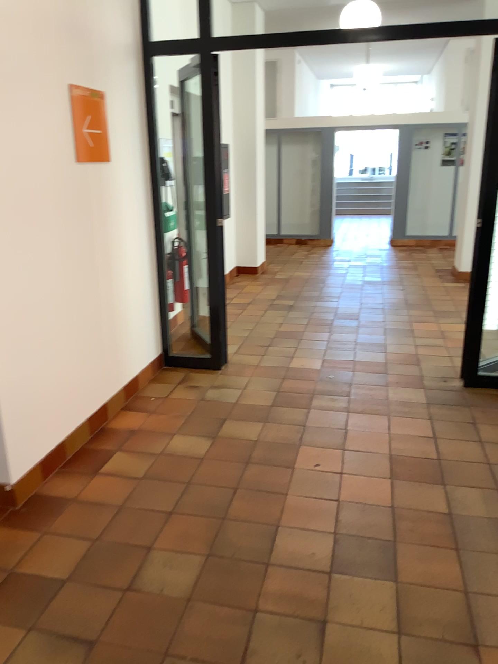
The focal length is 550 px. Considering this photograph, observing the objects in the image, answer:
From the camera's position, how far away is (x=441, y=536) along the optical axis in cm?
237

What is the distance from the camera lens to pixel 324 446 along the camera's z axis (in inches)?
125

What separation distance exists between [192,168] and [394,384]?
248 centimetres

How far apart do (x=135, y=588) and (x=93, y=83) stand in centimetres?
271

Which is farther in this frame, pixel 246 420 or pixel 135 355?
pixel 135 355

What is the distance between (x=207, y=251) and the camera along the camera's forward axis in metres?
4.11

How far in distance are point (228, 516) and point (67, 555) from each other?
2.34 ft

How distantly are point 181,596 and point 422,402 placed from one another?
7.38 ft

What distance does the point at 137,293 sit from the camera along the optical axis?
13.3 feet

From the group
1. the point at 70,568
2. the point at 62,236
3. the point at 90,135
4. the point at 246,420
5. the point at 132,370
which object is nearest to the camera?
the point at 70,568

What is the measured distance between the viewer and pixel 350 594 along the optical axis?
207cm

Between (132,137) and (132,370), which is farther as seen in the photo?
(132,370)

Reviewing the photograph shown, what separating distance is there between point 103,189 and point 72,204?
41 cm

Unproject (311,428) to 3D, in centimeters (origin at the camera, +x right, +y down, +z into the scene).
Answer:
(39, 64, 340)

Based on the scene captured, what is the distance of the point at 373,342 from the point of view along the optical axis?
4891 millimetres

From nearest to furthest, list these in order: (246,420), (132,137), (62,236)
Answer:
(62,236)
(246,420)
(132,137)

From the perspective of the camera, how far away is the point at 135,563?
225cm

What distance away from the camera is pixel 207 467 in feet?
9.75

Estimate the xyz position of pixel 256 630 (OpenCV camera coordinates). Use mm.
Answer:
(31, 1065, 1917)

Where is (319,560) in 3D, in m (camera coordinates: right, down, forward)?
(0.29, 0.96, 2.25)

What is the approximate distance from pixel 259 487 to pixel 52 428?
1.16m

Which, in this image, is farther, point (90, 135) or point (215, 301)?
point (215, 301)

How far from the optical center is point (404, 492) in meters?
2.70
